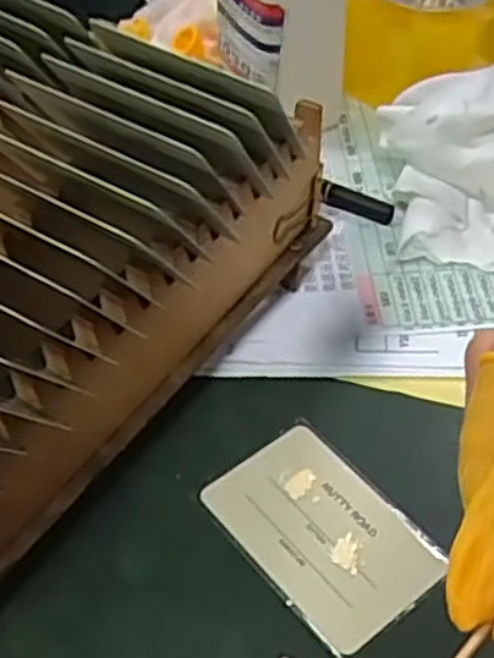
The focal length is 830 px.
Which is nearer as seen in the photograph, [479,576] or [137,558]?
[479,576]

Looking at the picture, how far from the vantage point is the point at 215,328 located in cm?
34.6

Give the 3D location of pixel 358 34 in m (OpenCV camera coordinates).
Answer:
(0.061, -0.157, 0.468)

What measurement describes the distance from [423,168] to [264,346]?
0.12 meters

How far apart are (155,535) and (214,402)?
0.222ft

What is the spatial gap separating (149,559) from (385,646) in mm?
90

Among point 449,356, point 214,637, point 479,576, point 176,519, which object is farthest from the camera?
point 449,356

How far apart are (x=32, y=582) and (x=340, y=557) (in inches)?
4.36

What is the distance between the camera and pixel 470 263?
15.58 inches

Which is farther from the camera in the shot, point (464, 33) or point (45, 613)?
point (464, 33)

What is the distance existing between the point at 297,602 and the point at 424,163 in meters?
0.22

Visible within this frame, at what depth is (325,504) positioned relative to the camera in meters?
0.31

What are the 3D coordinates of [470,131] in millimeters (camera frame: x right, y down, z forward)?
(104, -91, 395)

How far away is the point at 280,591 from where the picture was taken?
0.29 metres

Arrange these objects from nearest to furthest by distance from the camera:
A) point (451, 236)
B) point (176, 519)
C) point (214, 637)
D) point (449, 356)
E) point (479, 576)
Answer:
point (479, 576)
point (214, 637)
point (176, 519)
point (449, 356)
point (451, 236)

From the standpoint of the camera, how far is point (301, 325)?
14.58 inches

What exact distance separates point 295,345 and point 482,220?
12.0 cm

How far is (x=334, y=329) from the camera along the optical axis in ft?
1.21

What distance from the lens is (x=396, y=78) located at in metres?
0.49

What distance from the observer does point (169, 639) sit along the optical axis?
27.6 cm

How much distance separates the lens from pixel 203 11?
1.633ft

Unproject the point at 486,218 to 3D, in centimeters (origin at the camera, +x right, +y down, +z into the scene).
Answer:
(11.7, -5.3, 40.7)
